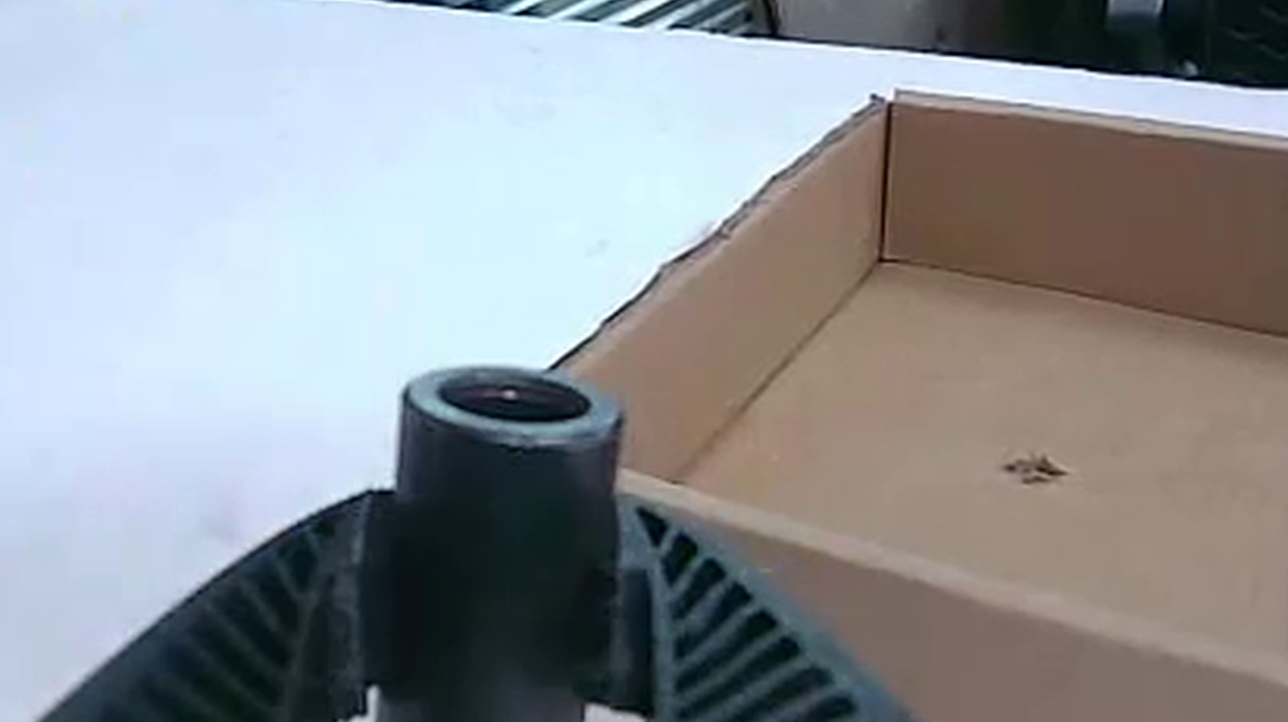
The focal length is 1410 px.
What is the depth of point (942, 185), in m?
0.32
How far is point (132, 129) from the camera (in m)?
0.51
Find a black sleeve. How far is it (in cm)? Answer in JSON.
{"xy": [501, 586], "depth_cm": 11.9}
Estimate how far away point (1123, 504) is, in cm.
24.8
